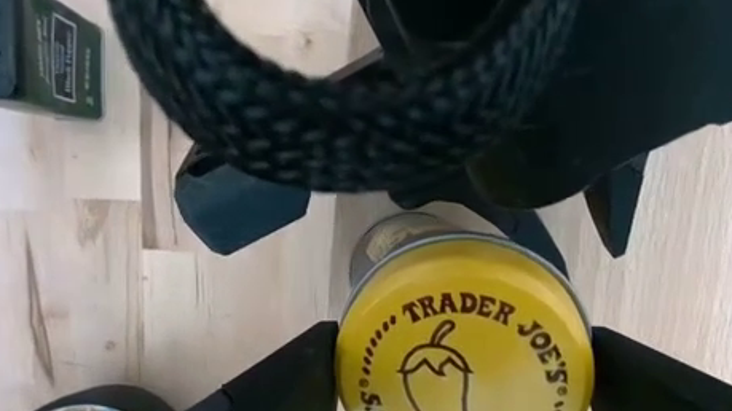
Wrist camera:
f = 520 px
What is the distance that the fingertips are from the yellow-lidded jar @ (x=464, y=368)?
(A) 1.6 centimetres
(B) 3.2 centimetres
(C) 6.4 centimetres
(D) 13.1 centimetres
(A)
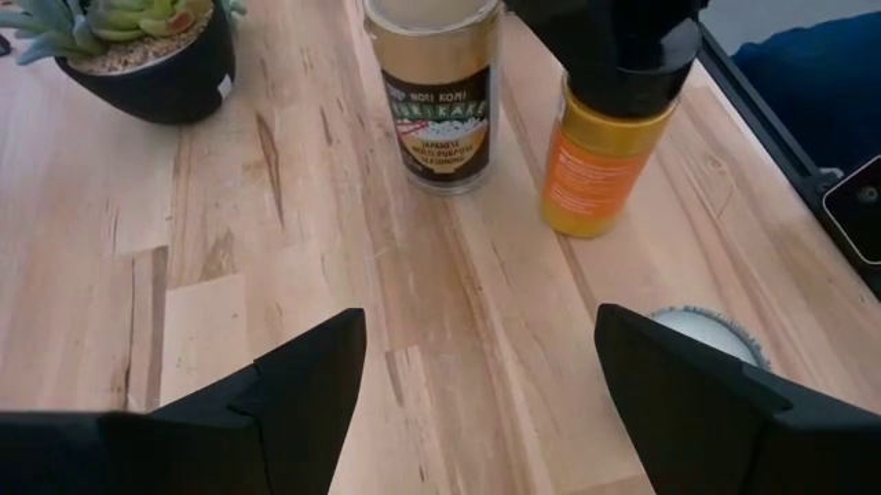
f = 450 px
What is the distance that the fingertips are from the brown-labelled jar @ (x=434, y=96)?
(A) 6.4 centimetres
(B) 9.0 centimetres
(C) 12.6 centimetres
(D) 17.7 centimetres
(C)
